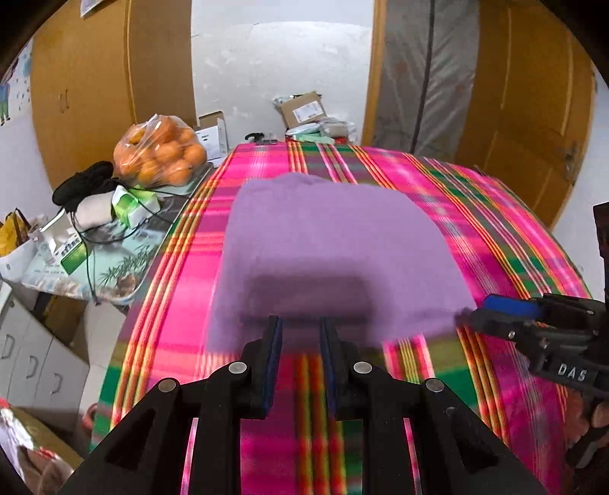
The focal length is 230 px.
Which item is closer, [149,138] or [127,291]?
[127,291]

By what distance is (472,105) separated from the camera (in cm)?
104.5

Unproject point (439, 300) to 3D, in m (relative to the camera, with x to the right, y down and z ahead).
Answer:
(0.103, 0.029, 0.155)

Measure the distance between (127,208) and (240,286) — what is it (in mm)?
488

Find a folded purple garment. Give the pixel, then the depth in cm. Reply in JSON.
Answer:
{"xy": [335, 244], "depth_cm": 19.2}

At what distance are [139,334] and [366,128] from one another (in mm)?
1347

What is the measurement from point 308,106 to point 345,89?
0.252m

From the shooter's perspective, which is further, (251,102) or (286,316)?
(251,102)

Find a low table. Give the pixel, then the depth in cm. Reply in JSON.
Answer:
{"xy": [114, 267], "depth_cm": 37.5}

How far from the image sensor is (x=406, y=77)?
1.059 metres

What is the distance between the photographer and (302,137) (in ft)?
3.164

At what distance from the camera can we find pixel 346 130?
97.1 cm

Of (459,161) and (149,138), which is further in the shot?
(459,161)

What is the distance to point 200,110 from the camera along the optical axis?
1.044 m

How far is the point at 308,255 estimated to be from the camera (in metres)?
0.185

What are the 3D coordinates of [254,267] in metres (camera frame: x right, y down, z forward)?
(-0.037, 0.004, 0.176)

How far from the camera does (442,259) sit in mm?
182

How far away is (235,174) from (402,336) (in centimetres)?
34.3

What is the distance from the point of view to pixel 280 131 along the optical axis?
116.1 cm
